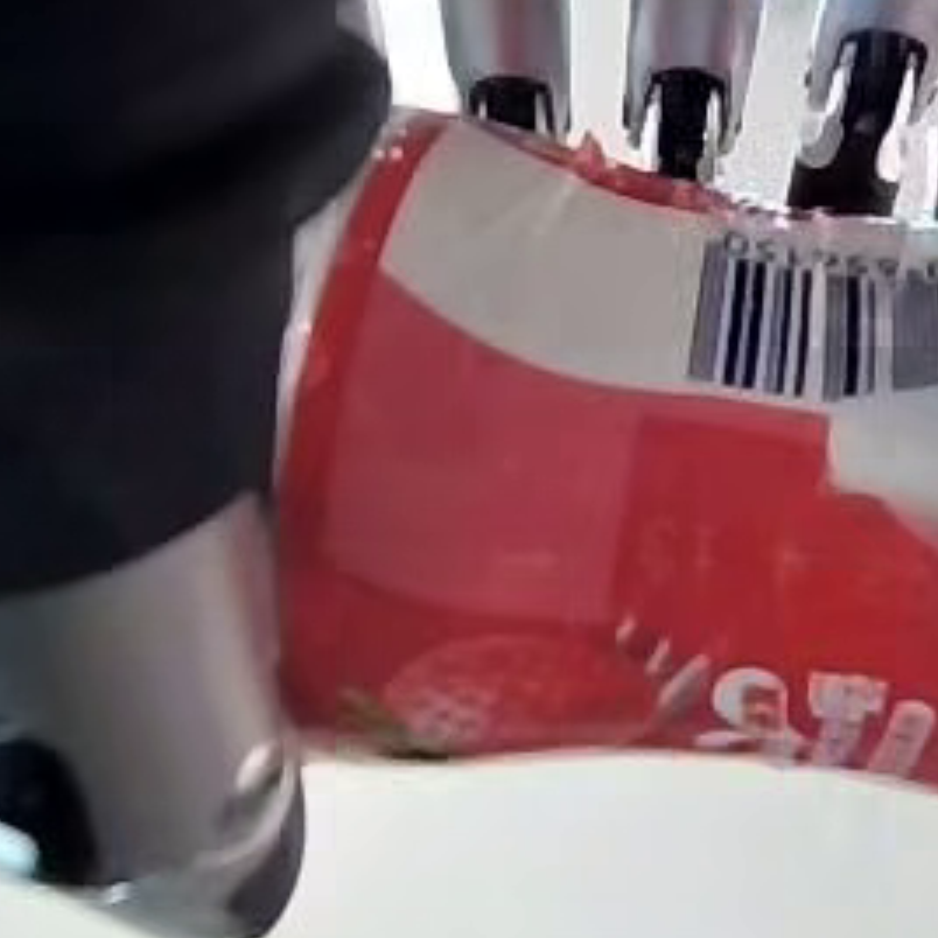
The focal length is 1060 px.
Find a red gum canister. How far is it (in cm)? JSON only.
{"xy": [673, 467], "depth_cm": 8.9}
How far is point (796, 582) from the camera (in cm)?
8.7
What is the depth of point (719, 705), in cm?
8.7
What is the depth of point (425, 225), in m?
0.093
